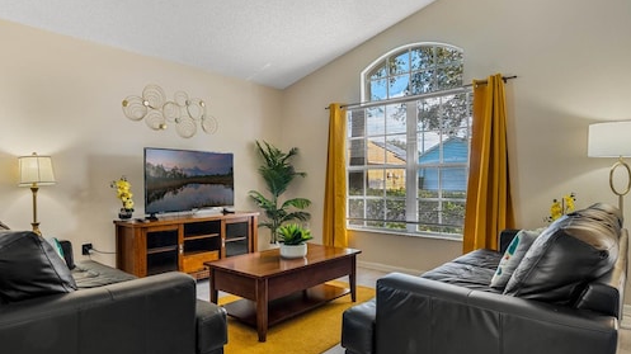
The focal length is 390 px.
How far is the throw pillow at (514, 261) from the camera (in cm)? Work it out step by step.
Edges: (529, 230), (492, 288)
Actual size ≈ 32.4 cm
Size in the image = sqrt((529 - 492)^2 + (288 - 230)^2) = 69 px
Depth = focal length * actual size / size in the image = 390 * 32.4 / 69 = 183.1 cm
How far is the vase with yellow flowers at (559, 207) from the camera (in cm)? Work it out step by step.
Edges: (573, 193), (548, 222)
Actual size ≈ 32.7 cm
Size in the image = sqrt((573 - 548)^2 + (222 - 193)^2) = 38 px
Depth = focal length * actual size / size in the image = 390 * 32.7 / 38 = 335.6 cm
